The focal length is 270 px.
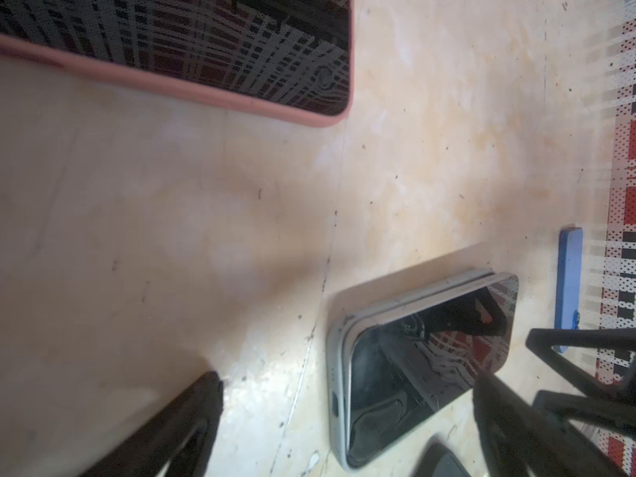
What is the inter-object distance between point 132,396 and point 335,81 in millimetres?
124

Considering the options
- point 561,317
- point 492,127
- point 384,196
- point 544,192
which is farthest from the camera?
point 561,317

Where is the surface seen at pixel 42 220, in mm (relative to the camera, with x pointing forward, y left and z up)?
(78, 71, 4)

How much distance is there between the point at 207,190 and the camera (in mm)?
97

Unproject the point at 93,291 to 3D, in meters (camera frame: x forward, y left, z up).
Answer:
(0.084, 0.063, -0.014)

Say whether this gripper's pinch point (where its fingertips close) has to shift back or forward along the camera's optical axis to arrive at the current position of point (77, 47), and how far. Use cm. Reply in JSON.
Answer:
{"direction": "back", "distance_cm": 2.3}

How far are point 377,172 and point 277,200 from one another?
0.183 feet

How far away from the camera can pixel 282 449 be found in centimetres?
11.8

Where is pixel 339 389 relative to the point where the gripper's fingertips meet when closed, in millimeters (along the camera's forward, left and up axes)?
(27, -1, -14)

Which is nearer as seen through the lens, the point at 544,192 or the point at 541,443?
the point at 541,443

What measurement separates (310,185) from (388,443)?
0.415ft

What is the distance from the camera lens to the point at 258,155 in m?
0.104

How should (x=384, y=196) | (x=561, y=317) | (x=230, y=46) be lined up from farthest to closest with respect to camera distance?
(x=561, y=317), (x=384, y=196), (x=230, y=46)

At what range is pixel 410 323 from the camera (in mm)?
133

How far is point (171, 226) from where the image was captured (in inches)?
3.64

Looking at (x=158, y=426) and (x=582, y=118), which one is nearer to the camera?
(x=158, y=426)

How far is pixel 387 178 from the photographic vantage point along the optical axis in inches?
5.51

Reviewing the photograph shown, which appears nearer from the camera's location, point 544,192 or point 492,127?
point 492,127

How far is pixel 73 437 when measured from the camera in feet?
0.277

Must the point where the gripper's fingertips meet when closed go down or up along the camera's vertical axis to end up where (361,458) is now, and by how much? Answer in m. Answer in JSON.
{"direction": "down", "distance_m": 0.047}

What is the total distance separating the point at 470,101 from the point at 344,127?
114 mm

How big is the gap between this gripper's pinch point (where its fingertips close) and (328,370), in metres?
0.034

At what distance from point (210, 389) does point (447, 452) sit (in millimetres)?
173

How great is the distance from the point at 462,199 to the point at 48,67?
0.199m

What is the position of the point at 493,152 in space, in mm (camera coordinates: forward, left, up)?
(197, -138, 64)

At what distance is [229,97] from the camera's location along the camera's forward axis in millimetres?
89

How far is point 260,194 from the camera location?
0.348 ft
